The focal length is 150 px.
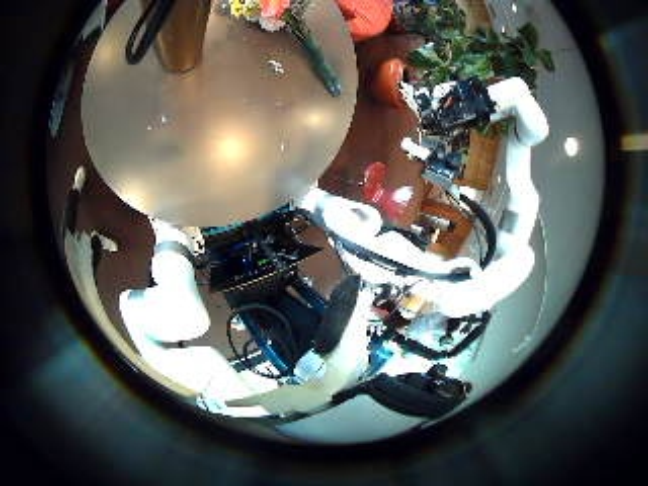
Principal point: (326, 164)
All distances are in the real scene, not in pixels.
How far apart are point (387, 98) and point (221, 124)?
6.115ft

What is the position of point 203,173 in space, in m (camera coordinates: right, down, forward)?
(-0.274, 0.019, 0.283)

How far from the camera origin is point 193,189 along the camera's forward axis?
269 millimetres

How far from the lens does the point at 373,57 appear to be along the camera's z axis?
1902 millimetres

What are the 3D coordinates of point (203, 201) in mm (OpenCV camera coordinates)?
(-284, 86, 288)

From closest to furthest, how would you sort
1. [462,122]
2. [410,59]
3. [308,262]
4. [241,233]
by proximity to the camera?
[462,122], [241,233], [410,59], [308,262]

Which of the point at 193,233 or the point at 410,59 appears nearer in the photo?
the point at 193,233

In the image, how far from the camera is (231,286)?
270mm

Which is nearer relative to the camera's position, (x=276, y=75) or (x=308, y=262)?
(x=276, y=75)

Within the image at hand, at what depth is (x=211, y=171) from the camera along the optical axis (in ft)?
0.970

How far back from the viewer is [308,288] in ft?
2.099

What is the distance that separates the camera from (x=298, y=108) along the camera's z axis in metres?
0.429

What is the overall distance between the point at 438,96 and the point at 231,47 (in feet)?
1.477

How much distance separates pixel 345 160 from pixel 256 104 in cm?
155.5

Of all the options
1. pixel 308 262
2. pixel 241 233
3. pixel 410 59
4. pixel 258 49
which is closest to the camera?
pixel 258 49

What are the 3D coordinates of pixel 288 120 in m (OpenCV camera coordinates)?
(-0.106, -0.123, 0.414)

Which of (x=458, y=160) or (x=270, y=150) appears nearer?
(x=458, y=160)

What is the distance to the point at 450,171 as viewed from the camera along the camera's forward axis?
24.1 cm

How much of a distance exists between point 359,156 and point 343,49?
63.61 inches

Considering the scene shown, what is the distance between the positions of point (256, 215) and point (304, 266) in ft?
5.735

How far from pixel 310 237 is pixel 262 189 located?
1515mm

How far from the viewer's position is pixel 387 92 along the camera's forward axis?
164.3 centimetres

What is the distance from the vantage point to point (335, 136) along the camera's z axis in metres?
0.558
